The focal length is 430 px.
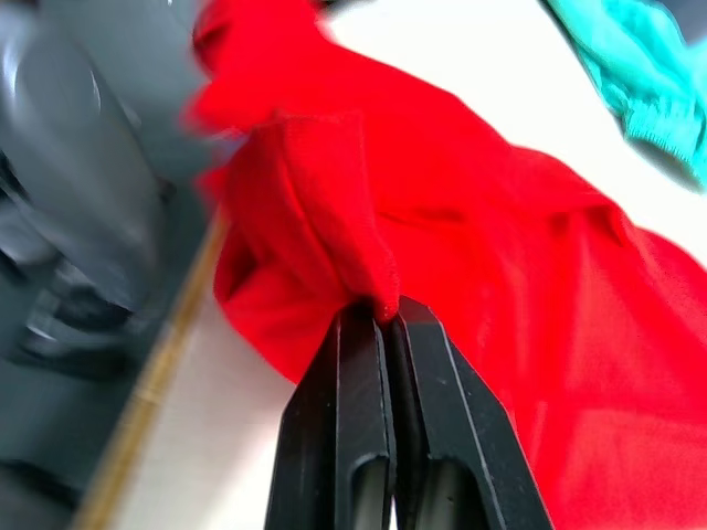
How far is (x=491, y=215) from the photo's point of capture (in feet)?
0.70

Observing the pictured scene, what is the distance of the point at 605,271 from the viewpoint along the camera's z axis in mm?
243

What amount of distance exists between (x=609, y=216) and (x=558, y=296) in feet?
0.26

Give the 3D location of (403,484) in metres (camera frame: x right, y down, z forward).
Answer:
(0.007, 0.032, 0.062)

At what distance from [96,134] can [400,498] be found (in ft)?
1.07

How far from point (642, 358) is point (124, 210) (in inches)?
15.02

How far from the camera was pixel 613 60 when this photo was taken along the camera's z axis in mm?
408

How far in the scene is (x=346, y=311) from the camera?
3.07 inches

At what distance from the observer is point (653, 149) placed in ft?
1.29

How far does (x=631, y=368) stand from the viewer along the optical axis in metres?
0.21

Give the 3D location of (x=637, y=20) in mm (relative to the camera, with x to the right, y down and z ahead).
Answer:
(280, -238, 423)

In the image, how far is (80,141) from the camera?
288mm

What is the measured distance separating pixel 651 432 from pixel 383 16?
0.897ft

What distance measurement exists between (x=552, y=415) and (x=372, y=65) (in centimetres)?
18.1

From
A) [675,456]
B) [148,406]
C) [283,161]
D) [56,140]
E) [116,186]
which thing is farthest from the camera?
[116,186]

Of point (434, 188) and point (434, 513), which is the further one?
point (434, 188)

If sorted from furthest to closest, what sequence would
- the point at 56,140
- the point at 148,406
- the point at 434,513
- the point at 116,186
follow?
the point at 116,186 → the point at 56,140 → the point at 148,406 → the point at 434,513

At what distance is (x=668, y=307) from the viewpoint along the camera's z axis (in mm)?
242

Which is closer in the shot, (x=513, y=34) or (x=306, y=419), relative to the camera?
(x=306, y=419)

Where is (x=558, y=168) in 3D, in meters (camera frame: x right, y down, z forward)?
(0.125, -0.057, 0.265)

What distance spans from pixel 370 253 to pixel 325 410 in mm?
31

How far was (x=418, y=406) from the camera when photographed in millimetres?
62

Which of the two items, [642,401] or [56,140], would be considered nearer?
[642,401]
